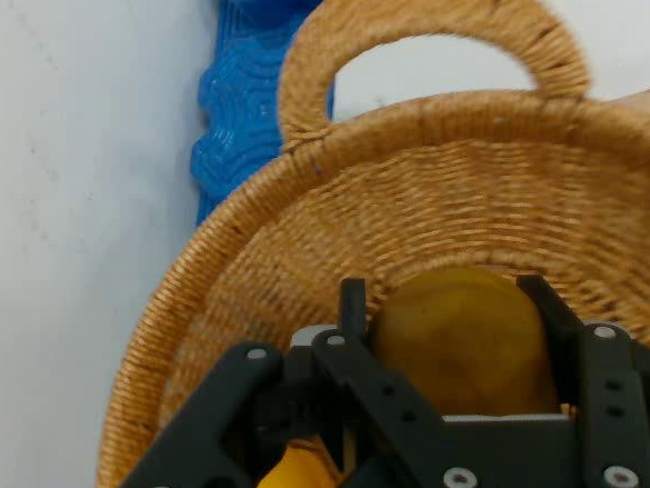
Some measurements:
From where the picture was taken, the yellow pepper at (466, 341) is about 15.4 centimeters away.
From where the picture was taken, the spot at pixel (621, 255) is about 25.6 centimeters away.
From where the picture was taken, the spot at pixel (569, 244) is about 26.6 centimeters away.
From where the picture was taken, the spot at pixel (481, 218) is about 28.1 centimeters away.
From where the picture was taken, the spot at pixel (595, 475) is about 9.5 centimeters away.
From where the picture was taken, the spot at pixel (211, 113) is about 45.9 centimeters away.
